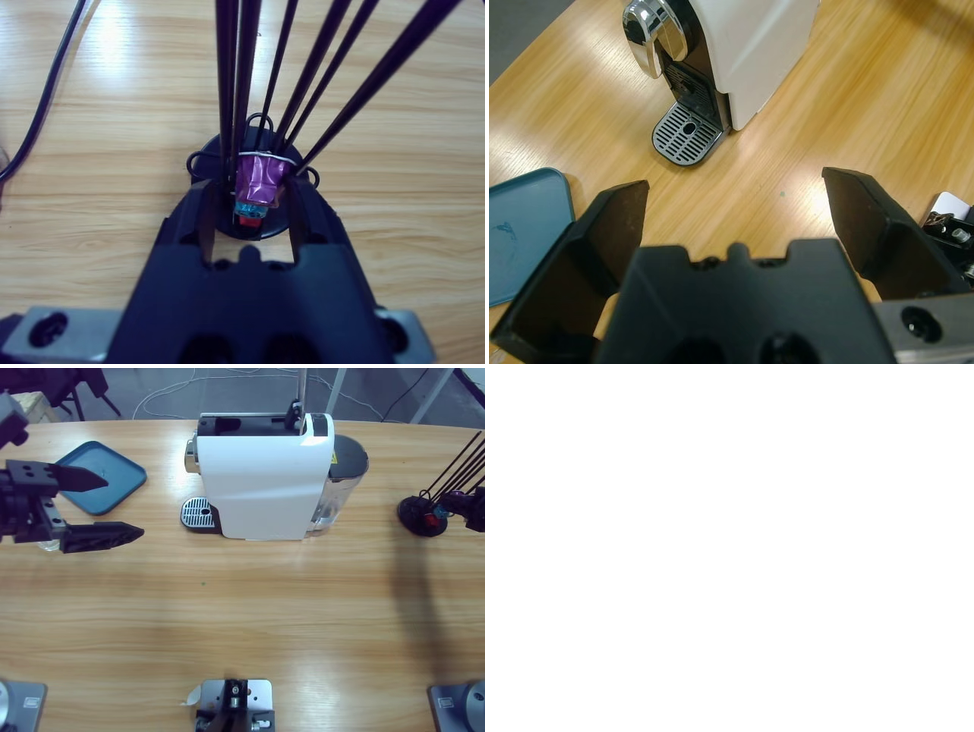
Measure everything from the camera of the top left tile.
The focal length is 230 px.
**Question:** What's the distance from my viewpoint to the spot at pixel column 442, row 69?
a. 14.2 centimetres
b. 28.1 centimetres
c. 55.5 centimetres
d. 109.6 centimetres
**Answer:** b

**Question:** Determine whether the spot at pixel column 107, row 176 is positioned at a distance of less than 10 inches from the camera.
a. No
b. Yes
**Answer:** b

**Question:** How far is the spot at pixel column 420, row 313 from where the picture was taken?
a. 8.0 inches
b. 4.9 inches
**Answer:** a

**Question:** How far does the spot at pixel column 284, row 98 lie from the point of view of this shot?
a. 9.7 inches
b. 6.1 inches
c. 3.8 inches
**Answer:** a

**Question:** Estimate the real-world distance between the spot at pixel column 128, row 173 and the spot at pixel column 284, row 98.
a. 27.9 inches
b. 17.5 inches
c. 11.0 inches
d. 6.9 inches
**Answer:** d

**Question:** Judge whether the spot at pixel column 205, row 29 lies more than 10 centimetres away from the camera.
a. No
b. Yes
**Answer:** b

